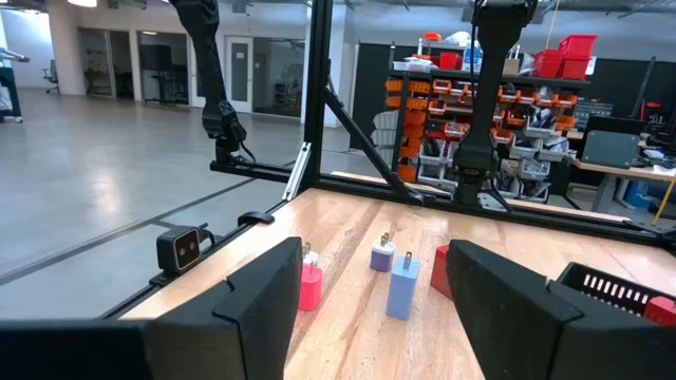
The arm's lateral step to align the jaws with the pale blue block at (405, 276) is six centimetres right.
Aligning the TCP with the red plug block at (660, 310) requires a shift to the right.
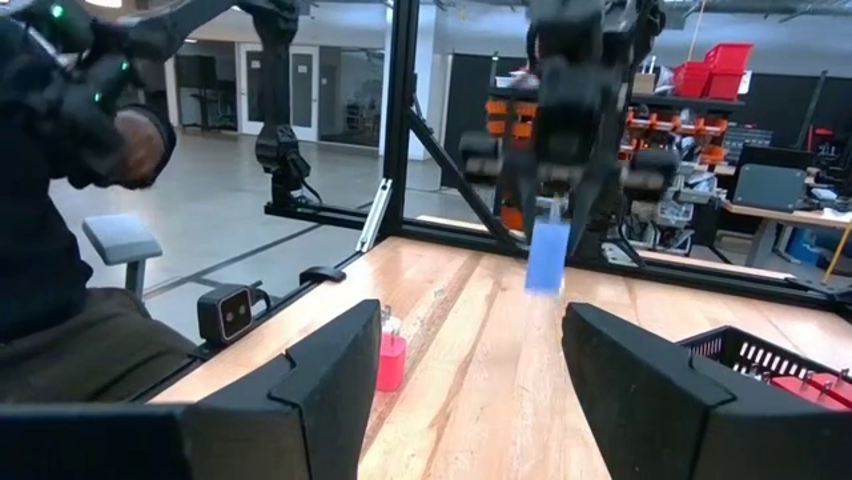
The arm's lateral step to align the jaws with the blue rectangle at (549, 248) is eight centimetres right.
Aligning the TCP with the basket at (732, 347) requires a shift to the right.
